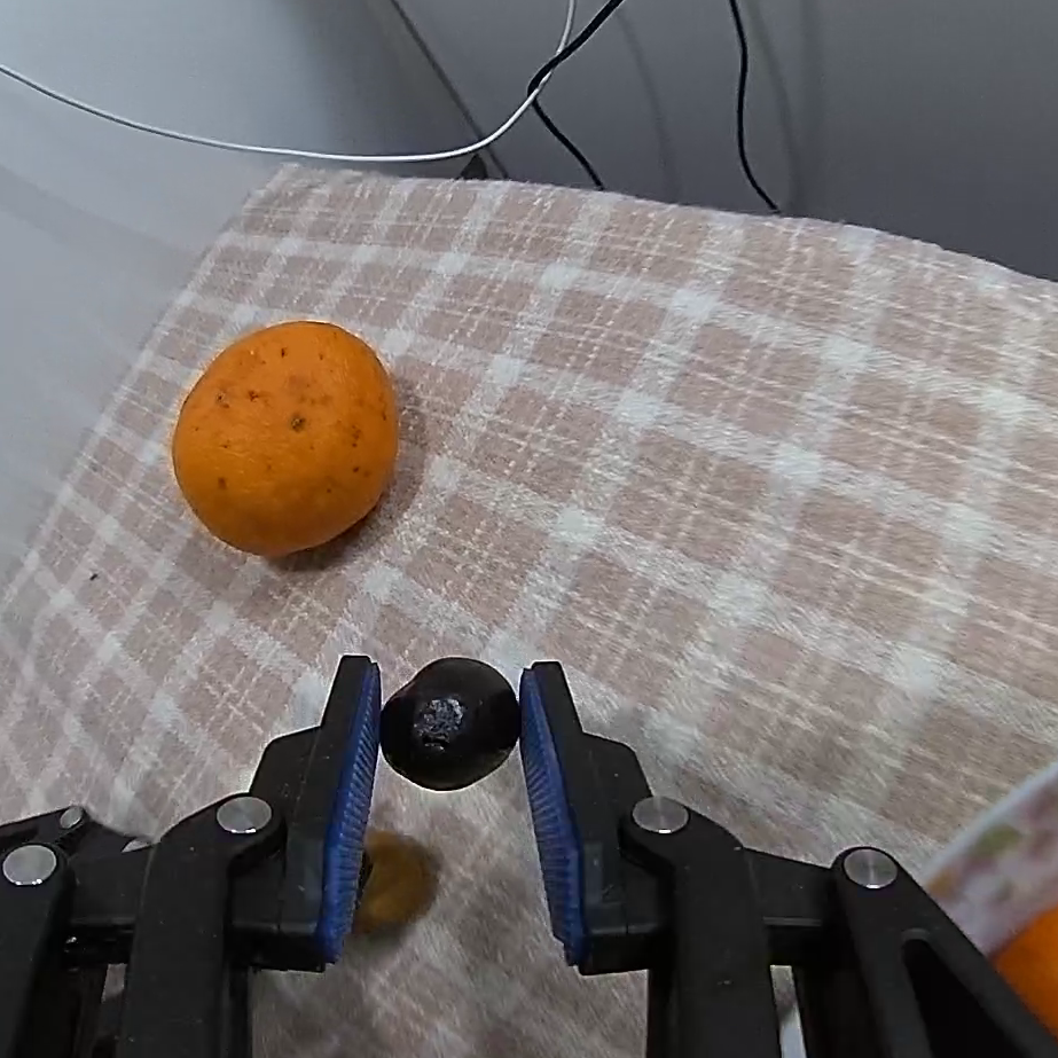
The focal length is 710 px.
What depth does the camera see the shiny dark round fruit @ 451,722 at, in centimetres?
~11.0 centimetres

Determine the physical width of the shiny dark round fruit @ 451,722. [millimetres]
~24 millimetres

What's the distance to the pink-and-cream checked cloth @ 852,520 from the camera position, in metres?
~0.153 metres

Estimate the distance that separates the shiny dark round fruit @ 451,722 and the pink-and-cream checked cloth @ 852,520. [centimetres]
~11.2 centimetres

